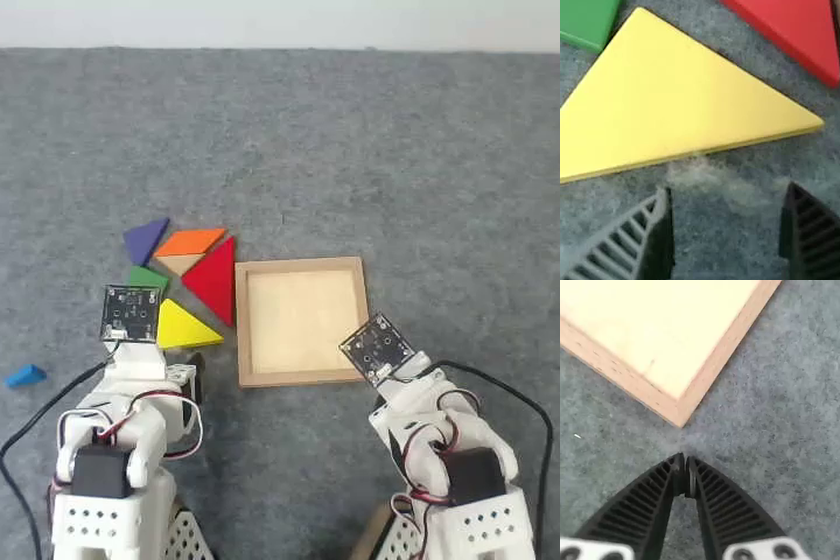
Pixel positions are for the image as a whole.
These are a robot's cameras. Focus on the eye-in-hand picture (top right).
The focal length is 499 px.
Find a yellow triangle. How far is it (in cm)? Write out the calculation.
Position in the image: (657, 107)
Opposite edges: (634, 11), (665, 160)
Size in pixels = √((665 − 634)² + (160 − 11)²) = 152 px
Real size ≈ 4.7 cm
Distance from the camera = focal length × real size ÷ size in pixels = 499 × 4.7 ÷ 152 = 15.4 cm
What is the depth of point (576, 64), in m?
0.159
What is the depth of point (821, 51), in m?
0.156
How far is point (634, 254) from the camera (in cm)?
10.2
